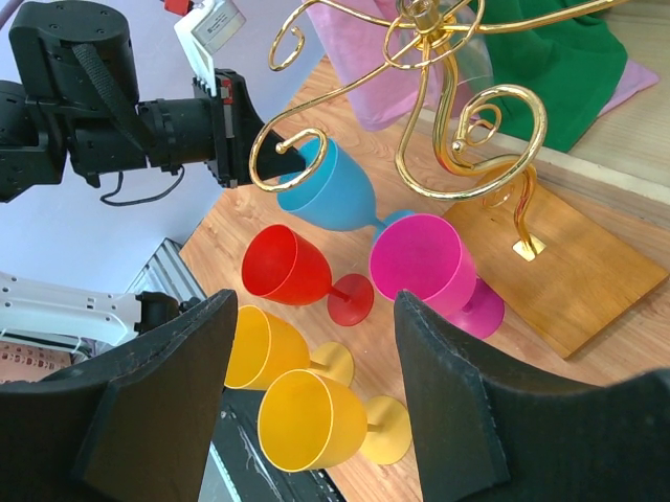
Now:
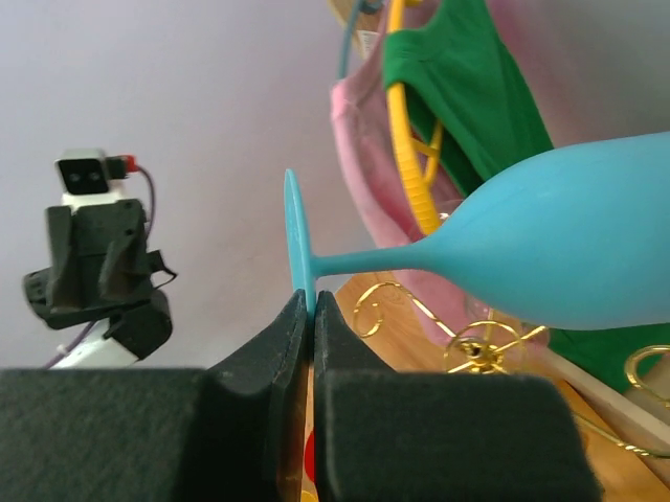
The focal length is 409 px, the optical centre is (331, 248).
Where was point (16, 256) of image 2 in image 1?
out of view
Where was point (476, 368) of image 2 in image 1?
[422, 40]
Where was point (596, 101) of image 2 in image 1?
out of view
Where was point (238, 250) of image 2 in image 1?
hidden
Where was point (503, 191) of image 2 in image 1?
out of view
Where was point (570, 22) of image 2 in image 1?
out of view
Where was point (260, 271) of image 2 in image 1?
hidden
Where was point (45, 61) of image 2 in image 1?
out of view
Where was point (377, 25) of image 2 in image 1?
out of view
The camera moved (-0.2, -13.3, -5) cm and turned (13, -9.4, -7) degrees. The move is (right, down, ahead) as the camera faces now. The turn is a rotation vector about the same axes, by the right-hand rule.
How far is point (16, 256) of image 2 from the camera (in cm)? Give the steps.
Match in image 1: out of view, so can't triangulate
Depth ≈ 70.5 cm
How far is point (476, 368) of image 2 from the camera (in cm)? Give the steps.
Match in image 1: (422, 40)
Lens distortion: small
Without the rotation = (422, 40) rotated by (-13, 9.4, 7) degrees = (504, 154)
Disparity in y = 154 - 368 = -214 px
Pixels from centre = 154 - 248 = -94 px
Depth = (focal length · move down - pixels from centre · move ahead) / disparity = (409 · (-13.3) - (-94) · (-5)) / (-214) = (-5439.7 - 470) / (-214) = -5909.7 / (-214) = 27.6 cm
